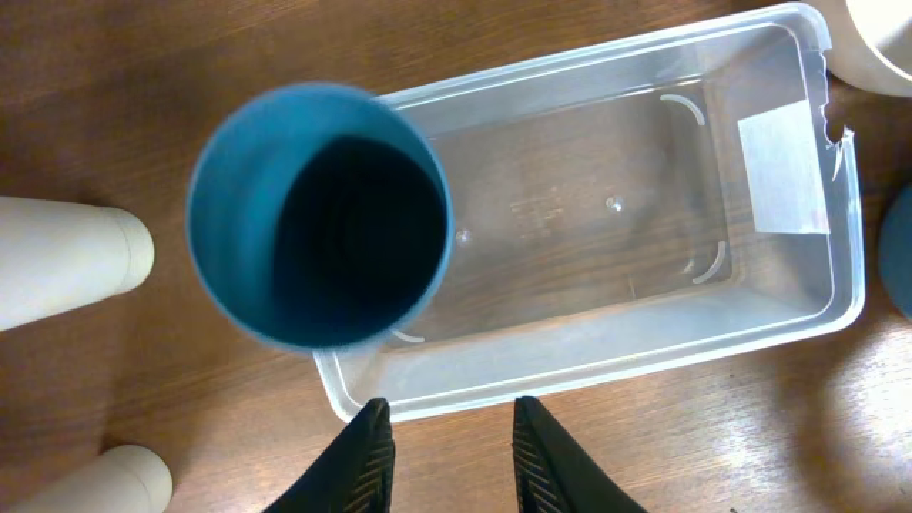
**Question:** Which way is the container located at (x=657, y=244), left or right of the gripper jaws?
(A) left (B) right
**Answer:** (B)

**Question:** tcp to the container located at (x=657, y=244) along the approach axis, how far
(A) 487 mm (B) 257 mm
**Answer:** (B)

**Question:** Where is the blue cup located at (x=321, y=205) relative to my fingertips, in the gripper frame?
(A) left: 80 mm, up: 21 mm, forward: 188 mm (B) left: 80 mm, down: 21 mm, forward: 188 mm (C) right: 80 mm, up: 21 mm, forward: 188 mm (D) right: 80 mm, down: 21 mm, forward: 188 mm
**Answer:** (B)

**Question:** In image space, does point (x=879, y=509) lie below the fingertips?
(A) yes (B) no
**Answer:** (A)

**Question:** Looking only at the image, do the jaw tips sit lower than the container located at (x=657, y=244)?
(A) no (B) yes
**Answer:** (B)

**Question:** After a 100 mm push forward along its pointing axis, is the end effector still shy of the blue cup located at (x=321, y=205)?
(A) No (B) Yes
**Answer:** (B)

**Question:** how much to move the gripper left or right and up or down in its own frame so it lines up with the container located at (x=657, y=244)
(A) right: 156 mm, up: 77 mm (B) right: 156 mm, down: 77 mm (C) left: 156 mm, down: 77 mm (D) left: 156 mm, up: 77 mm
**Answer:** (B)

